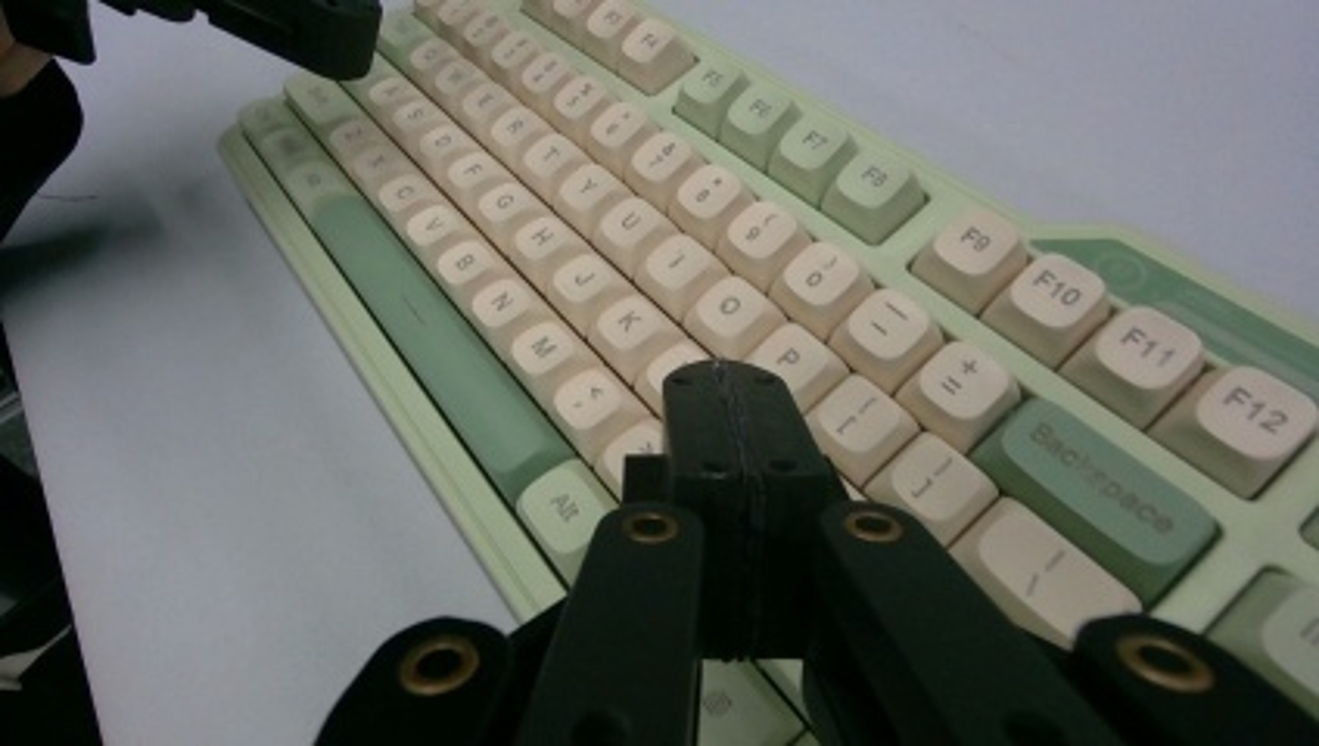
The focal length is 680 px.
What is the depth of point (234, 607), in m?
0.170
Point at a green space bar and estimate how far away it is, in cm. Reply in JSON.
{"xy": [511, 436], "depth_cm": 15.0}
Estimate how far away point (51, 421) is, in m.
0.214
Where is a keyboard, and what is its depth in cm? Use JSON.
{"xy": [570, 209], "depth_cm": 18.1}
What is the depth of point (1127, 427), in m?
0.127
